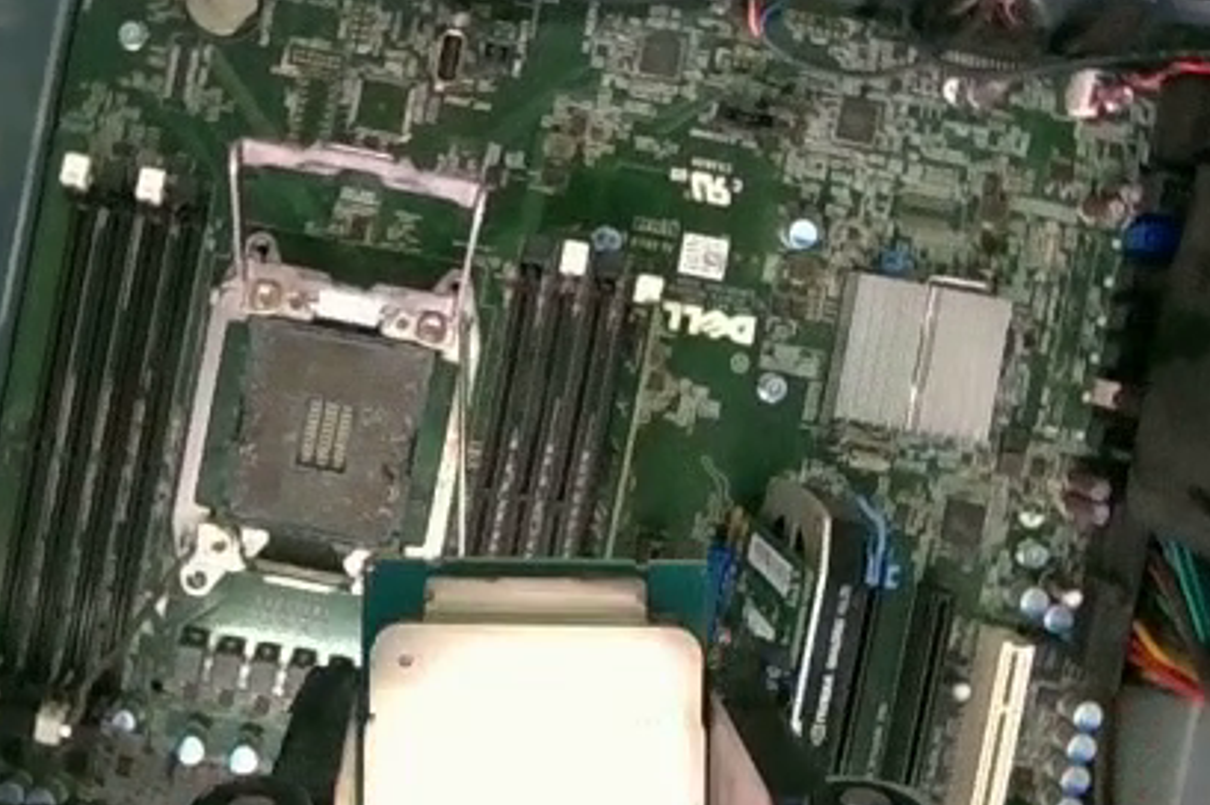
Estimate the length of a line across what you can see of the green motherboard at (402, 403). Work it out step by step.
True size ≈ 31.0 cm
Opposite edges: (17, 338), (1099, 523)
Size in pixels = √((1099 - 17)² + (523 - 338)²) = 1098 px
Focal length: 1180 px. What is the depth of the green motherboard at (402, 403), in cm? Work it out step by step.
Depth = focal length · true size / size in pixels = 1180 · 31.0 / 1098 = 33.3 cm
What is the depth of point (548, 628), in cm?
14.9
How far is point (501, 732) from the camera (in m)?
0.147
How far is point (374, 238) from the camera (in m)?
0.331
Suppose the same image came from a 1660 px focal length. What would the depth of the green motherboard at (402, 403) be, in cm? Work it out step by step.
Depth = focal length · true size / size in pixels = 1660 · 31.0 / 1098 = 46.9 cm
